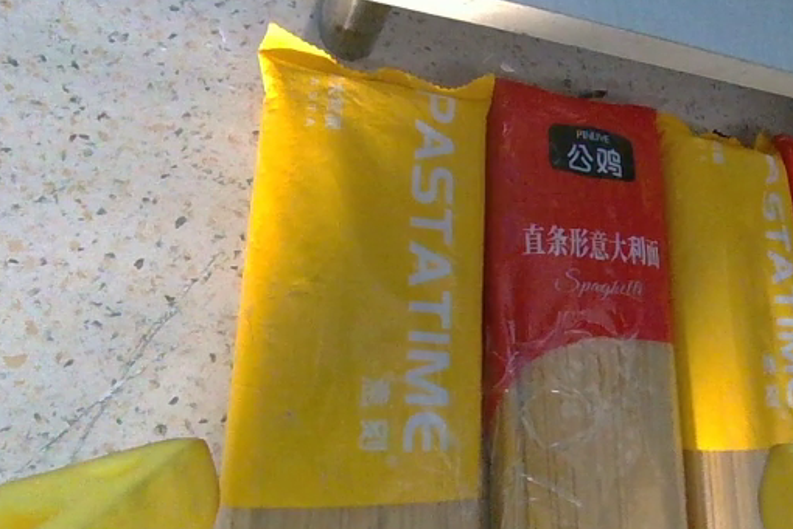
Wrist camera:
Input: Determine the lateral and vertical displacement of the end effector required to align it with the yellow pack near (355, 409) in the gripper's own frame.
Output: Left: 4.0 cm, down: 5.5 cm.
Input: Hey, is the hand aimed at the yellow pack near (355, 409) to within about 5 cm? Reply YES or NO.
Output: NO.
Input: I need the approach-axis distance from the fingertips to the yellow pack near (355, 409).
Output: 7.6 cm.
